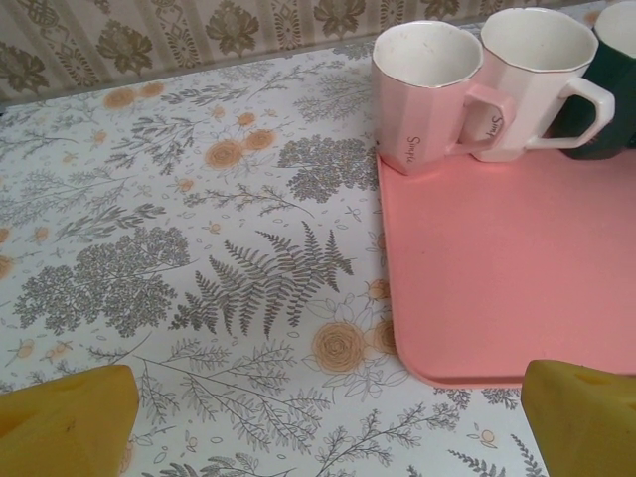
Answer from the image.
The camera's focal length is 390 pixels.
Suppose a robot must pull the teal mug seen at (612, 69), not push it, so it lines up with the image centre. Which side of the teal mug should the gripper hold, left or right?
left
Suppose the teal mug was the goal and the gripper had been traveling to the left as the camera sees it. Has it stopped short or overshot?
overshot
